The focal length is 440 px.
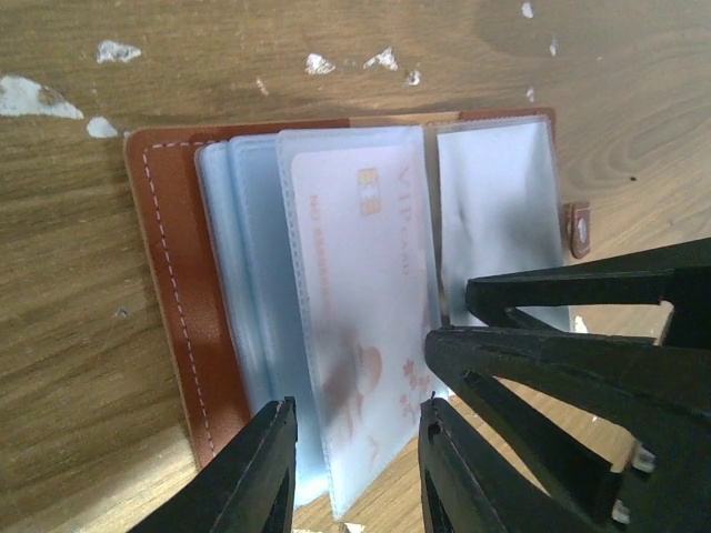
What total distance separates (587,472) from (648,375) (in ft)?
0.148

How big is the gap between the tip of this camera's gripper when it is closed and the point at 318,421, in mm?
12

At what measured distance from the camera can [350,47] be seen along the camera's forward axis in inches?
4.83

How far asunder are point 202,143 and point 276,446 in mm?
67

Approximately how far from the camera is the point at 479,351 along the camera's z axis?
0.118 m

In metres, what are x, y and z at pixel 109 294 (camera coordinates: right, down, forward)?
(-0.052, 0.005, 0.092)

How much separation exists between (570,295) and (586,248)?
90 millimetres

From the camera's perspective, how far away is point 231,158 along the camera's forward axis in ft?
0.313

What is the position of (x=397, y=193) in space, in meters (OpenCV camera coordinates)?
(0.012, -0.021, 0.121)

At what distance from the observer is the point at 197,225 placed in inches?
3.93

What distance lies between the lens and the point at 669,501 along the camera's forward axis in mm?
87

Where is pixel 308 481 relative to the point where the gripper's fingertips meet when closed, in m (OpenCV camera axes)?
(-0.013, 0.022, 0.020)

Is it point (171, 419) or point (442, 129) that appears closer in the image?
point (171, 419)

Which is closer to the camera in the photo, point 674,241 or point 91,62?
point 91,62

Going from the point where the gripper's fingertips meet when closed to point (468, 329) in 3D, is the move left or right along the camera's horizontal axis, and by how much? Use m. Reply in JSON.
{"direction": "right", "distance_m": 0.033}

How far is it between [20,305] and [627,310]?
0.939 ft

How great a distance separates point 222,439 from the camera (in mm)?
109

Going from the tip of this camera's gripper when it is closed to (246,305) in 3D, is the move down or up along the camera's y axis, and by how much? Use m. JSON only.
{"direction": "up", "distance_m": 0.026}

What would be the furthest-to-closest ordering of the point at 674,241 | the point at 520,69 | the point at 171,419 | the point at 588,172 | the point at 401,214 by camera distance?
the point at 674,241 > the point at 588,172 > the point at 520,69 > the point at 401,214 > the point at 171,419

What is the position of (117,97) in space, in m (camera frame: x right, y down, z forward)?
(-0.049, -0.036, 0.090)

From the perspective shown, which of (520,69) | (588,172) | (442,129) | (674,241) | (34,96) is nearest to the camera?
(34,96)

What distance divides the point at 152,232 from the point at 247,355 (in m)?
0.036

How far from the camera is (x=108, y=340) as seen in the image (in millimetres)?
93

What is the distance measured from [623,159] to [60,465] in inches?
10.72

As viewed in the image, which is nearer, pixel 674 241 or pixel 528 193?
pixel 528 193

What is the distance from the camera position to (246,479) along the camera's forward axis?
63 mm

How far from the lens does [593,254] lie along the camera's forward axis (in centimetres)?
22.4
